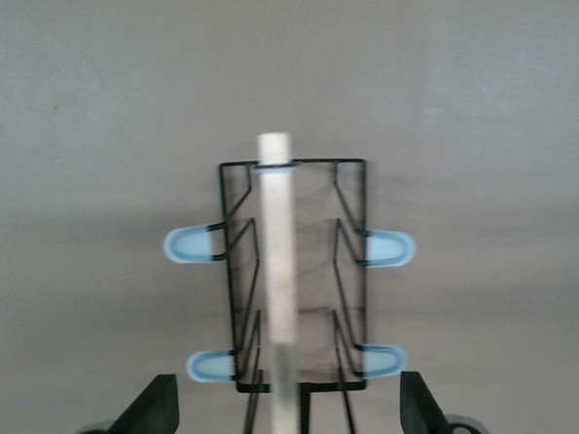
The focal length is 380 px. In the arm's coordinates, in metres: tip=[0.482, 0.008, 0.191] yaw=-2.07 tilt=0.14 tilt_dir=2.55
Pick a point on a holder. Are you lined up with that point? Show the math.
Holder: pixel (366, 292)
Where the gripper would land: (306, 255)
Offset right in the image ~ 0.057 m
Offset up in the image ~ -0.038 m
Image right, in the arm's axes = (cos(yaw), sin(yaw)) = (cos(-2.07), sin(-2.07)) = (-0.479, -0.878)
Image up, in the arm's axes = (-sin(yaw), cos(yaw)) = (0.878, -0.479)
Move = offset right * image right + offset up * image up = 0.057 * (-0.479, -0.878) + (-0.038) * (0.878, -0.479) = (-0.061, -0.032) m
Goal = tip + move = (0.482, 0.008) + (-0.061, -0.032) = (0.421, -0.024) m
Distance to move = sqrt((-0.061)**2 + (-0.032)**2) = 0.069 m
Lined up (within 0.02 m)? 0.069 >= 0.02, so no
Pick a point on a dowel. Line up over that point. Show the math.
Dowel: pixel (278, 292)
Where the gripper would land: (306, 255)
Offset right in the image ~ -0.012 m
Offset up in the image ~ 0.010 m (measured parallel to the ground, though from here the point appears below the landing spot)
Image right, in the arm's axes = (cos(yaw), sin(yaw)) = (cos(-2.07), sin(-2.07)) = (-0.479, -0.878)
Image up, in the arm's axes = (-sin(yaw), cos(yaw)) = (0.878, -0.479)
Move = offset right * image right + offset up * image up = -0.012 * (-0.479, -0.878) + 0.010 * (0.878, -0.479) = (0.015, 0.006) m
Goal = tip + move = (0.482, 0.008) + (0.015, 0.006) = (0.497, 0.014) m
Distance to move = sqrt(0.015**2 + 0.006**2) = 0.016 m
Lined up before moving (within 0.02 m)? 0.016 < 0.02, so yes
